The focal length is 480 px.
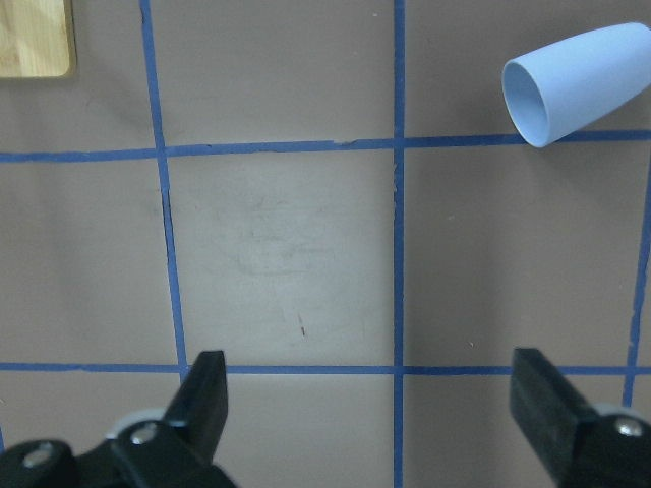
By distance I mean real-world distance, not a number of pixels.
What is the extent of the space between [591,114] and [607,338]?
236mm

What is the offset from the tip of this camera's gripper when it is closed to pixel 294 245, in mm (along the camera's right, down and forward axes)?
(-52, -36, 330)

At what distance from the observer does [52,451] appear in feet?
0.306

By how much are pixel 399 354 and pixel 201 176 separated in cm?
27.6

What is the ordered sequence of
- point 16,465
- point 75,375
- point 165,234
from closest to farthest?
point 16,465
point 165,234
point 75,375

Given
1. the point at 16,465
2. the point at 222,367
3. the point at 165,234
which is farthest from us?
the point at 165,234

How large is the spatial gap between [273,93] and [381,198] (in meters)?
0.146

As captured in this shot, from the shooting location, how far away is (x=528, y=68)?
36.9 cm

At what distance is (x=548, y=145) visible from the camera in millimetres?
450

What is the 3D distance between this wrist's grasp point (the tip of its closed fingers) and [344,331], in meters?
0.352

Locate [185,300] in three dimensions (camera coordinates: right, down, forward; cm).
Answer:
(-15.9, 6.2, 51.2)

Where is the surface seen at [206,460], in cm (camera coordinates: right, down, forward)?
(-3.3, 5.6, 12.2)

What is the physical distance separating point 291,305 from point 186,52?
0.271 metres

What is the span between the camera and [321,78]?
0.450m

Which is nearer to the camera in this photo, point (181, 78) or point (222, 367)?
point (222, 367)

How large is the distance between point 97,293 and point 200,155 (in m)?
0.195

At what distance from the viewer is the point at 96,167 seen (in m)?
0.486

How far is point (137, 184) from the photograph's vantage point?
0.487 meters

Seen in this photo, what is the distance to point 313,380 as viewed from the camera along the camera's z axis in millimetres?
522

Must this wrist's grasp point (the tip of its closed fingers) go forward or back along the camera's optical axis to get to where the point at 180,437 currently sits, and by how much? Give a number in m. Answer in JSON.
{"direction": "back", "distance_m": 0.052}

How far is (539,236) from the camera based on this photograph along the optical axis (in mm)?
468

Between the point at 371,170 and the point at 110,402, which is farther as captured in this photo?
the point at 110,402

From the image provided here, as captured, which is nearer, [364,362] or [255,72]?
[255,72]

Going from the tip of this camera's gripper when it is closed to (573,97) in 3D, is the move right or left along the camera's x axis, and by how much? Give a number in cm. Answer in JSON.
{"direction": "right", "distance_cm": 17.7}

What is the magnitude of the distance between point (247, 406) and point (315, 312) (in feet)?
0.454

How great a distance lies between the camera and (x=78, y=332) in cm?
53.0

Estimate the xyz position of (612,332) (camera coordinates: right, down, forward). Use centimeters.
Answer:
(28.5, 9.3, 48.5)
